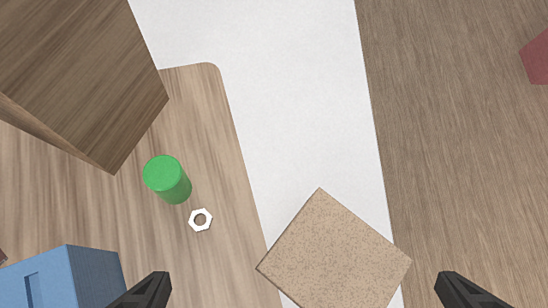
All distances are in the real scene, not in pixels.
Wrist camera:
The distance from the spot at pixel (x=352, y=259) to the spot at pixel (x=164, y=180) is 0.137 m.
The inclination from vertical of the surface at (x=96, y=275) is 0 degrees.
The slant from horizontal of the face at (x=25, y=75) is 90 degrees.
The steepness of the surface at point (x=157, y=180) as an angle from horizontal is 0 degrees.
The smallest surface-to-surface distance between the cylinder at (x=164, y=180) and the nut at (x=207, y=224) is 0.012 m.
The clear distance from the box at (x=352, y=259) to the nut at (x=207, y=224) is 0.047 m.
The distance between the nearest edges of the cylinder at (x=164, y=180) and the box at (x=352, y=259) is 0.077 m.
